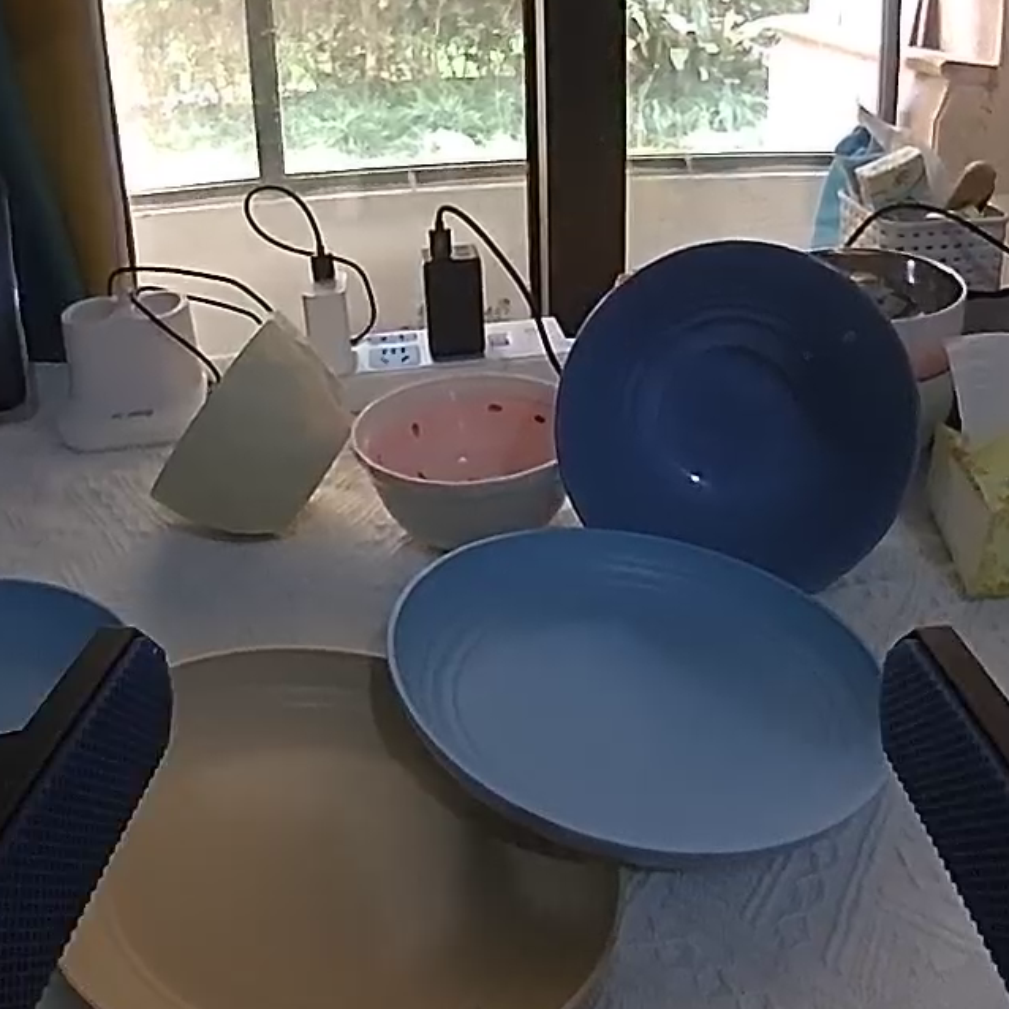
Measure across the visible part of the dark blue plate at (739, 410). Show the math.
Real size: about 16.9 cm
Edges: (570, 352), (916, 454)
Apparent size = sqrt((916 - 570)^2 + (454 - 352)^2) = 361 px
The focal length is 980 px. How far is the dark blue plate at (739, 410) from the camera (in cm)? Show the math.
Depth = focal length * real size / apparent size = 980 * 16.9 / 361 = 45.9 cm
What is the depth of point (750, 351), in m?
0.50
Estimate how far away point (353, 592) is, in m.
0.46
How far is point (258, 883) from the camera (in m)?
0.29
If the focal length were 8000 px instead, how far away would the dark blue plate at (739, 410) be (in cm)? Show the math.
Depth = focal length * real size / apparent size = 8000 * 16.9 / 361 = 374.5 cm
